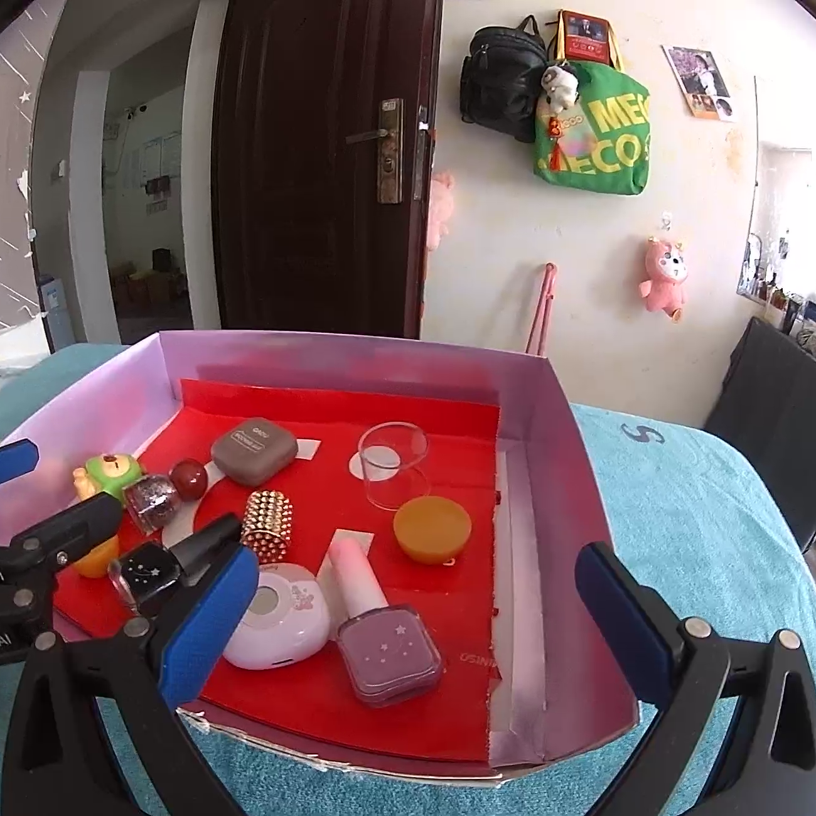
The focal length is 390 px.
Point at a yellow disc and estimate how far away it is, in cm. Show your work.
Location: (430, 525)
Endpoints: (397, 512), (464, 545)
Size in pixels = sqrt((464 - 397)**2 + (545 - 512)**2) = 75 px
True size ~ 3.6 cm
Depth = focal length * true size / size in pixels = 390 * 3.6 / 75 = 18.7 cm
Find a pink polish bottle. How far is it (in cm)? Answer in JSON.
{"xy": [388, 649], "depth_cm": 12.1}
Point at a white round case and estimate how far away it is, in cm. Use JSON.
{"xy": [283, 627], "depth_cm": 12.3}
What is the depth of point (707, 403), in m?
1.100
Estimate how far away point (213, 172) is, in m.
0.924
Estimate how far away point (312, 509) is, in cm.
20.5
